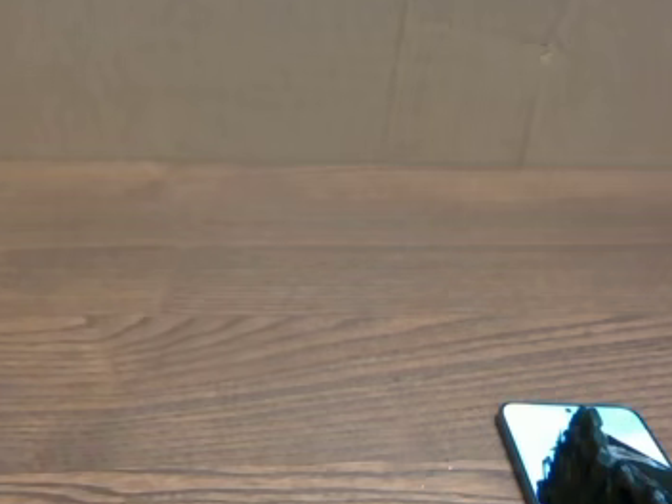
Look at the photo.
Q1. How far past the fingertips, in the pointing direction, is the phone? Tell me briefly.
A1. Still 0.177 metres.

Q2. You're trying to reach the phone. Move left or right? Tell me briefly.
A2. Right, as far as I can tell.

